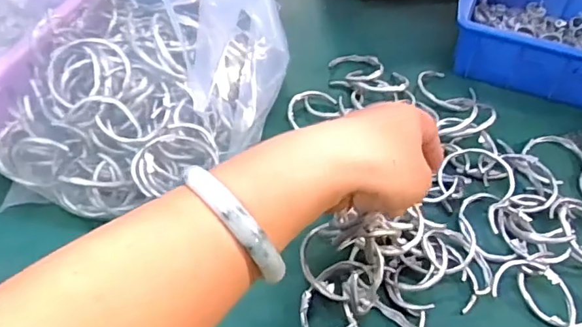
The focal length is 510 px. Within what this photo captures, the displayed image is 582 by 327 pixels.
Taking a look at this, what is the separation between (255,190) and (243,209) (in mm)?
13

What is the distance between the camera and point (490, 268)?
1.327ft

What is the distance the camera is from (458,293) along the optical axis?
396 millimetres

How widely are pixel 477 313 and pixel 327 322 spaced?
11.7 centimetres

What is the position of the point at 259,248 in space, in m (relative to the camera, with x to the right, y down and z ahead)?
(-0.013, 0.036, 0.217)

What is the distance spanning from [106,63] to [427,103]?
308 millimetres

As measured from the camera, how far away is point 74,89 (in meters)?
0.44

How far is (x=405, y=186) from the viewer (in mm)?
261

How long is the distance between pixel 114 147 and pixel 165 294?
0.26 m

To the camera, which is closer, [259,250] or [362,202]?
[259,250]

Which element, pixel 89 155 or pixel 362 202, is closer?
pixel 362 202

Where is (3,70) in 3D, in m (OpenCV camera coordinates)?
(-0.241, -0.079, 0.457)

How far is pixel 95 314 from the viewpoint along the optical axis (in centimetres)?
18.9

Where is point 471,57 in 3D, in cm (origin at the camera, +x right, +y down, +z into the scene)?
(19.8, -11.6, 54.4)

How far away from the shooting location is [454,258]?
1.317 ft

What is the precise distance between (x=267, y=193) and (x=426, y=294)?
0.727 feet

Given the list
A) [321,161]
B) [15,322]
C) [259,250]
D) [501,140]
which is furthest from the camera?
[501,140]

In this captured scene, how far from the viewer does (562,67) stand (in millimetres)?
506

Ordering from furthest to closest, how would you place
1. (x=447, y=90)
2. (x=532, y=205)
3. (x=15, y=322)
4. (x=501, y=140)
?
(x=447, y=90), (x=501, y=140), (x=532, y=205), (x=15, y=322)

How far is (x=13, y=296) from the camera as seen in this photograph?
189 mm

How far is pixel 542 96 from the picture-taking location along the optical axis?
0.55 meters

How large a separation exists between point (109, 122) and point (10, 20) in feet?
0.75

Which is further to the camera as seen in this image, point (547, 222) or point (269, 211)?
point (547, 222)
